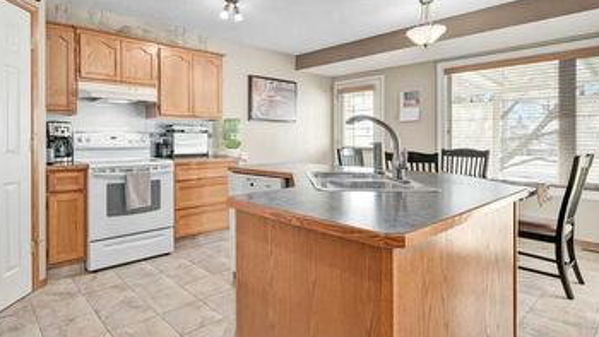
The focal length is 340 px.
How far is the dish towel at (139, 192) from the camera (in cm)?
296.3
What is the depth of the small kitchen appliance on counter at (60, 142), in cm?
300.8
